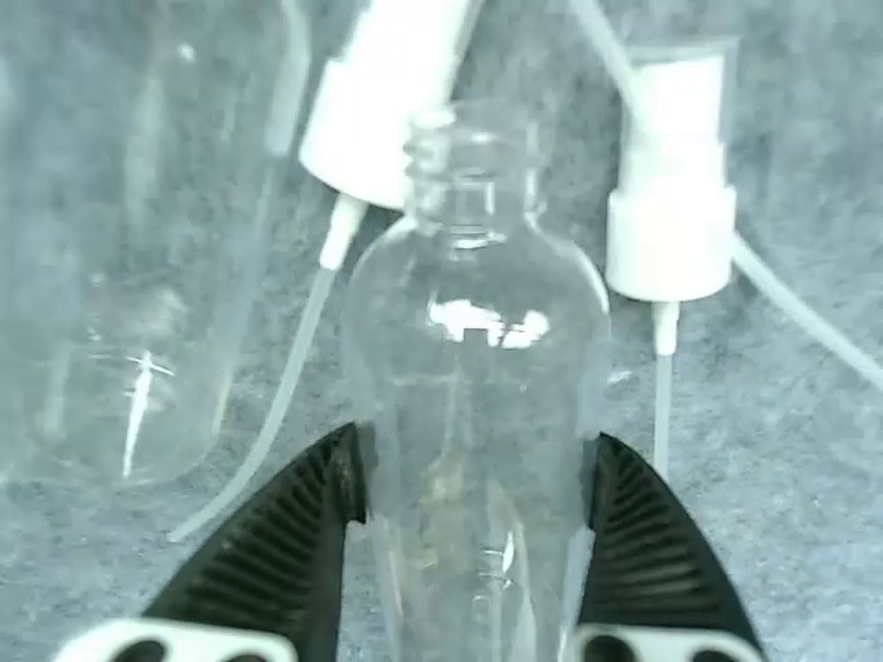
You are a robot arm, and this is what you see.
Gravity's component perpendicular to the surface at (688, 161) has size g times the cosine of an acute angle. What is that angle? 17°
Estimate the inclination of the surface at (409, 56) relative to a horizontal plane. 30°
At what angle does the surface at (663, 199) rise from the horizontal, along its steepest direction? 12°
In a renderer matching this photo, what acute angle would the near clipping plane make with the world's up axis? 61°
